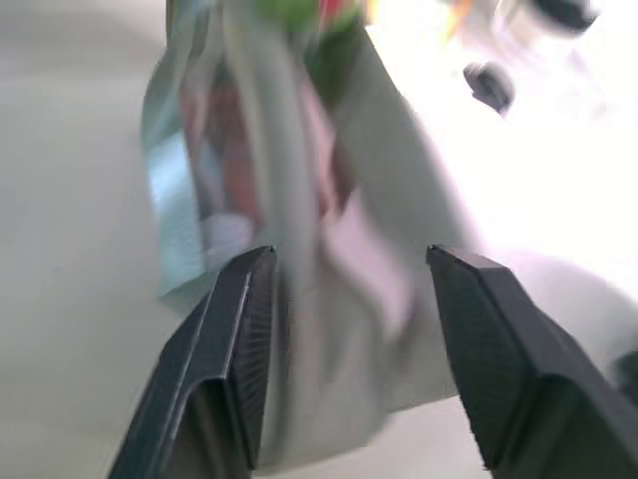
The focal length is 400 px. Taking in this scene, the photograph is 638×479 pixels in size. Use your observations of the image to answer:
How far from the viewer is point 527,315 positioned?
0.065m

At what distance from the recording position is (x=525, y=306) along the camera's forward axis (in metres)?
0.067

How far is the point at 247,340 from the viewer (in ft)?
0.222

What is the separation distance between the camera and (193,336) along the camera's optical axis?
6.4 centimetres

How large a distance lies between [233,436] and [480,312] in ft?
0.156

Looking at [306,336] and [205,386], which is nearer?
[205,386]

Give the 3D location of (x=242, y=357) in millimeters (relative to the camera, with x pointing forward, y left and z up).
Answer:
(64, 12, -19)

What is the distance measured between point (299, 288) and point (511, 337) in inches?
2.05

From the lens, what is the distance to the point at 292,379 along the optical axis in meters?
0.094

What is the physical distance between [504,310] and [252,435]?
0.048 meters

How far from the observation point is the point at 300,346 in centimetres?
9.7

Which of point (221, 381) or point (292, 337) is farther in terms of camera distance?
point (292, 337)

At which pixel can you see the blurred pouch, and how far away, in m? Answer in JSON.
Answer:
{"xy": [300, 250], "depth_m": 0.104}

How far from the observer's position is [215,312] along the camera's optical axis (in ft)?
0.222

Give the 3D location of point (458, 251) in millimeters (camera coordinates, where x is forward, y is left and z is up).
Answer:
(92, -34, -3)

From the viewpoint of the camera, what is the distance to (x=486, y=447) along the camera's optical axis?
2.77 inches
